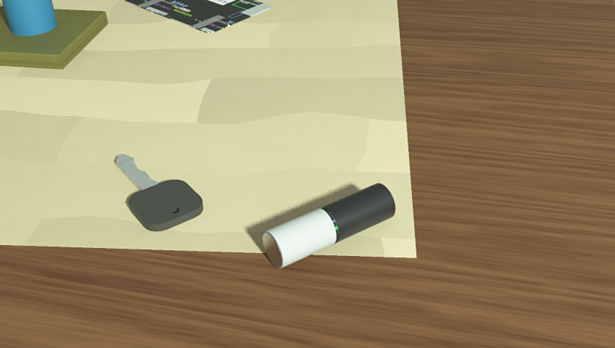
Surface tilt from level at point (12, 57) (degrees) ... 90
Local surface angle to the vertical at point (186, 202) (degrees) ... 90
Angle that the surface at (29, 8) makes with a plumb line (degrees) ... 0
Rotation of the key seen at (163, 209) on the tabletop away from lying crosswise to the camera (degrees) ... 54
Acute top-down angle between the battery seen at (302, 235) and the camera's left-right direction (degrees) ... 33
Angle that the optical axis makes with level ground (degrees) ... 35
